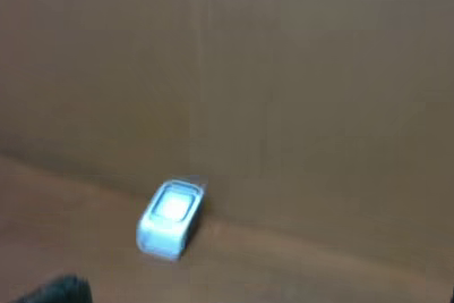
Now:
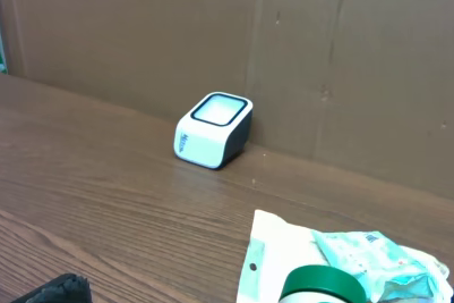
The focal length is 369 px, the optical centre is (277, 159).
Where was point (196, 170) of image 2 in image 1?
[158, 263]
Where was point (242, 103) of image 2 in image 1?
[194, 193]
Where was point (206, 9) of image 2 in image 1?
[150, 112]
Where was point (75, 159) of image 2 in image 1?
[57, 269]
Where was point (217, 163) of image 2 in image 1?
[177, 254]
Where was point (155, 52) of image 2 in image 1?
[108, 141]
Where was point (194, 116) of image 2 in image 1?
[153, 212]
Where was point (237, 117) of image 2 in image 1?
[190, 210]
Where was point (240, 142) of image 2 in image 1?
[195, 224]
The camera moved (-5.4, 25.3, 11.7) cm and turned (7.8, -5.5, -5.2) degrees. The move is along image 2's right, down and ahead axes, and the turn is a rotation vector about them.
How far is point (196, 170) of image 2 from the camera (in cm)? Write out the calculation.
Match in image 1: (158, 263)
Lens distortion: small
Corrected for the turn = (158, 263) rotated by (-7.8, 5.5, 5.2) degrees = (180, 306)
Parallax in y = 306 - 170 = 136 px
Pixels from centre = 306 - 159 = 147 px
Depth = (focal length * move down - pixels from centre * move ahead) / parallax = (369 * 25.3 - 147 * 11.7) / 136 = (9335.7 - 1719.9) / 136 = 7615.8 / 136 = 56.0 cm
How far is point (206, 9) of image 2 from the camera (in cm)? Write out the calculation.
Match in image 1: (150, 112)
Lens distortion: small
Corrected for the turn = (150, 112) rotated by (-7.8, 5.5, 5.2) degrees = (192, 154)
Parallax in y = 154 - 9 = 145 px
Pixels from centre = 154 - 159 = -5 px
Depth = (focal length * move down - pixels from centre * move ahead) / parallax = (369 * 25.3 - (-5) * 11.7) / 145 = (9335.7 - (-58.5)) / 145 = 9394.2 / 145 = 64.8 cm
